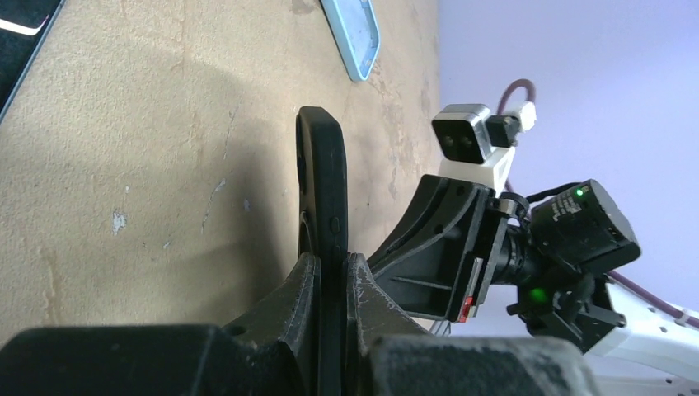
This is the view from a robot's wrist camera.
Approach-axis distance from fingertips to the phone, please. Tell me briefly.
15 millimeters.

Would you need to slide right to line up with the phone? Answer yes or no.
no

